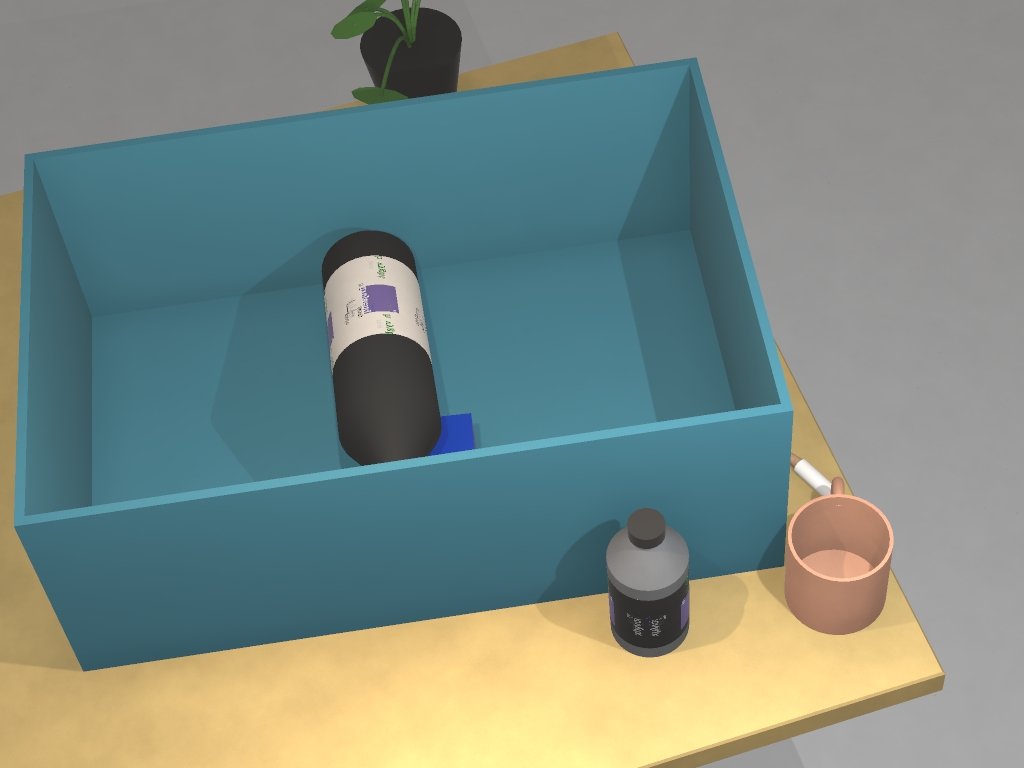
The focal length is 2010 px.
What's the z-distance of the spot at pixel 1014,249 from the camera?
2.92 m
What's the spatial distance between the bottle near 648,585 and the mug near 838,551?
0.21 m
From this vantage point, how far off is the bottle near 648,585?
1.58 m
For this image, determine the depth of the spot at pixel 1003,434.
2.72 m
For this image, determine the depth of the mug near 838,551.
1.71 m
Find the real distance, not the image one, between the spot at pixel 742,723 and the spot at pixel 1014,249.
1.48 m
